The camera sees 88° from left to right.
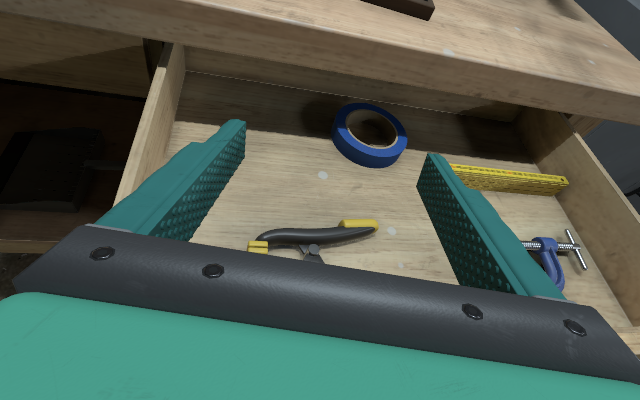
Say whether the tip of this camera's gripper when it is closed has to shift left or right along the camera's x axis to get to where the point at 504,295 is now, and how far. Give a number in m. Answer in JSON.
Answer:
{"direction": "right", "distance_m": 0.036}

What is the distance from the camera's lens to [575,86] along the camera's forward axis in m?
0.442

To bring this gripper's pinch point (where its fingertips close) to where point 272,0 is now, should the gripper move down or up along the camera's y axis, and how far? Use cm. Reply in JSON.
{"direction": "up", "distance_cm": 18.5}

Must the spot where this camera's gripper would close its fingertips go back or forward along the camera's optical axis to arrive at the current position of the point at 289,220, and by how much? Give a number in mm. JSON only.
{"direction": "forward", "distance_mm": 183}

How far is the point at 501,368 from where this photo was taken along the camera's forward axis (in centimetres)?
6.2

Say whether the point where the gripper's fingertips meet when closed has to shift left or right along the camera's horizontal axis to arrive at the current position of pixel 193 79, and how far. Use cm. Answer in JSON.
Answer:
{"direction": "left", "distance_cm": 19.5}

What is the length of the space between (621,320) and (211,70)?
66.0cm

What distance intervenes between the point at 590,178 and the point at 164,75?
597mm

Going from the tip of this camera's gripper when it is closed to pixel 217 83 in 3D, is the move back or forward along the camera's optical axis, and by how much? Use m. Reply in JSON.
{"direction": "forward", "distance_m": 0.288}

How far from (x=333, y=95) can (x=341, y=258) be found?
29.6 centimetres

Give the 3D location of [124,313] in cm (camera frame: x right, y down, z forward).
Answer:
(-3.5, 2.0, 5.9)

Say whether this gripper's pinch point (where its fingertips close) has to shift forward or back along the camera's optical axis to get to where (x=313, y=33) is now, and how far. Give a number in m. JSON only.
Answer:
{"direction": "forward", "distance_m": 0.145}

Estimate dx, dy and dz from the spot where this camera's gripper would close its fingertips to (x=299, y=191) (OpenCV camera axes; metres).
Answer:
(-0.035, 0.017, 0.211)

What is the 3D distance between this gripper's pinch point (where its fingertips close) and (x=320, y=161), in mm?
251

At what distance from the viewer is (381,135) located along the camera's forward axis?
0.522 meters

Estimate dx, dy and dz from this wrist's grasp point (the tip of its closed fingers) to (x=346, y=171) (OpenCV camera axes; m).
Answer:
(0.028, -0.011, 0.251)

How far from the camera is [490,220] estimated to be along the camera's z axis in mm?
137

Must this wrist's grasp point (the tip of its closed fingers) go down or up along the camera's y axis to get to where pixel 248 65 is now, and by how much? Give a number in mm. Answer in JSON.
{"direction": "up", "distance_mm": 173}

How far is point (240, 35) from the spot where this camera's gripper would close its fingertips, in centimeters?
22.1

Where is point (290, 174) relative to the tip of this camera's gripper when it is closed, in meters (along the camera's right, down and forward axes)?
(-0.047, -0.005, 0.223)
